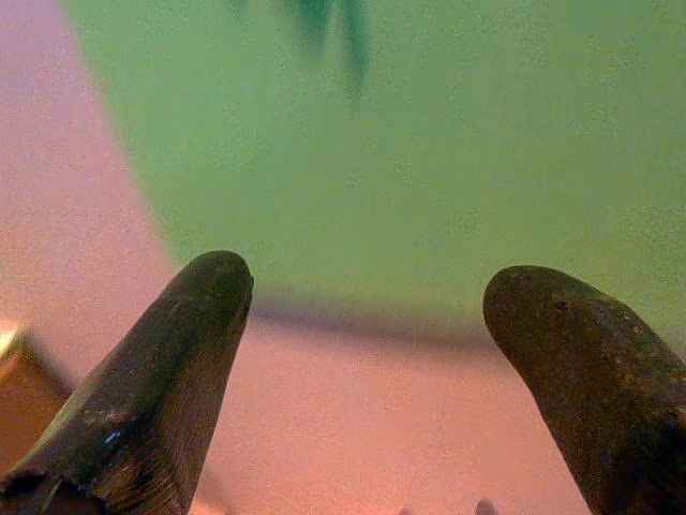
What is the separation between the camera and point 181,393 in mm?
62

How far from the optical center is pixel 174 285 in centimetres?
8.0

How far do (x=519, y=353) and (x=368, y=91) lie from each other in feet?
0.431

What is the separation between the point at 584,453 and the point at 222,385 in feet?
0.210

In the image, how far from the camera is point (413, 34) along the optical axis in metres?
0.167

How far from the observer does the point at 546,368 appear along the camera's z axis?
81 millimetres

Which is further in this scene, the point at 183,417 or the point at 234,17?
the point at 234,17

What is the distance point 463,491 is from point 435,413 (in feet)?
0.344

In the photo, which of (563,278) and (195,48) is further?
(195,48)

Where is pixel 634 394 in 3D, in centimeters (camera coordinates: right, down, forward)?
(4.0, 2.0, 6.0)

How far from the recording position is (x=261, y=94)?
0.198m

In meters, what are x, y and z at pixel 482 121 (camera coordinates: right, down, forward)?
(0.057, -0.053, 0.178)

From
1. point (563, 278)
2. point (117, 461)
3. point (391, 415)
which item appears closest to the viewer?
point (117, 461)

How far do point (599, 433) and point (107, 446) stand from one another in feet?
0.229

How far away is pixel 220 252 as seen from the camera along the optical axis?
9.6cm

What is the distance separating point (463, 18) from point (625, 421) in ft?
0.484

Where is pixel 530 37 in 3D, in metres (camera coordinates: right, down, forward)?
(0.068, -0.078, 0.157)

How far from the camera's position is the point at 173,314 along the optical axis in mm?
70

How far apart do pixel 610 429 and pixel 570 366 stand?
0.011 m

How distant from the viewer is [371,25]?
0.168 meters

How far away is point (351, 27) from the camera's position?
171 mm

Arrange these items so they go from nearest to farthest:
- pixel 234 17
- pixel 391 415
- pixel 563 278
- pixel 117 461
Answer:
pixel 117 461 < pixel 563 278 < pixel 234 17 < pixel 391 415

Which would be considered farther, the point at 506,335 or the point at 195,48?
the point at 195,48
